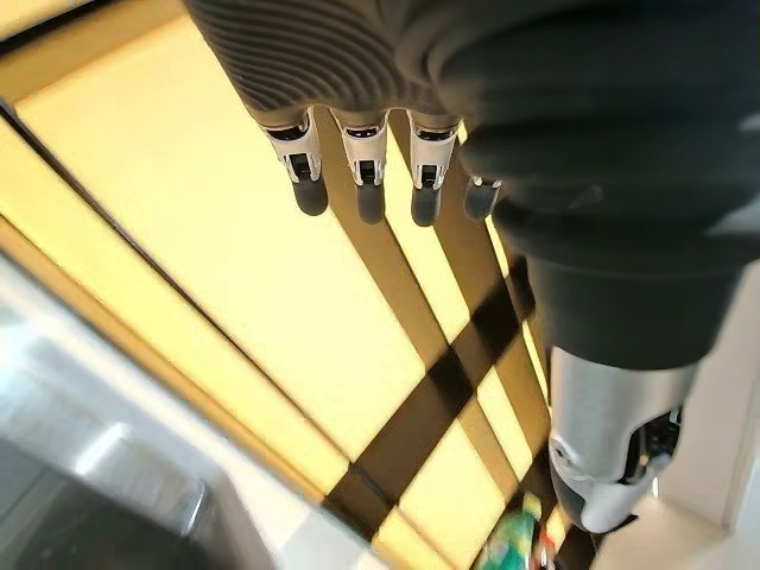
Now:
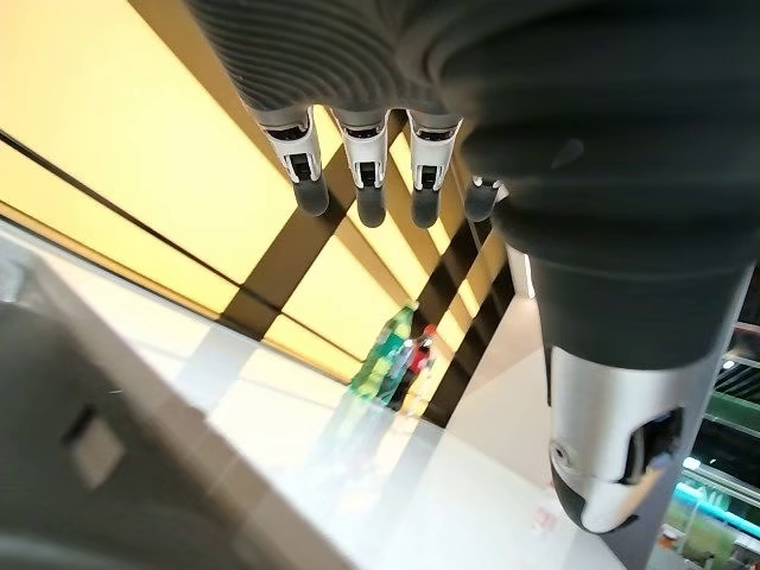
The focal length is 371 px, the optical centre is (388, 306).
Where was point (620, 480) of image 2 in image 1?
on the gripper
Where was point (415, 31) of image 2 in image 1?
on the gripper
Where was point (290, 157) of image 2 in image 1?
on the gripper
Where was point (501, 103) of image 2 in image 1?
on the gripper
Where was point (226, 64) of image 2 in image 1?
on the gripper
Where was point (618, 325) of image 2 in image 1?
on the gripper
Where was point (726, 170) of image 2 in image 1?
on the gripper
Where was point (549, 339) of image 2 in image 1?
on the gripper
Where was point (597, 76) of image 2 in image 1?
on the gripper
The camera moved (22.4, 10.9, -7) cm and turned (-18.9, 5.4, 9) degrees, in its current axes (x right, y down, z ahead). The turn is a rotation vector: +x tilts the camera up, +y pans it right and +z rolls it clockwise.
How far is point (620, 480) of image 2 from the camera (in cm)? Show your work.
Match in image 1: it moves with the camera, so can't triangulate
Depth by eye ≈ 8.6 cm
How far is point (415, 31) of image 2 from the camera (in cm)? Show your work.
Match in image 1: it moves with the camera, so can't triangulate
Depth by eye ≈ 5.8 cm
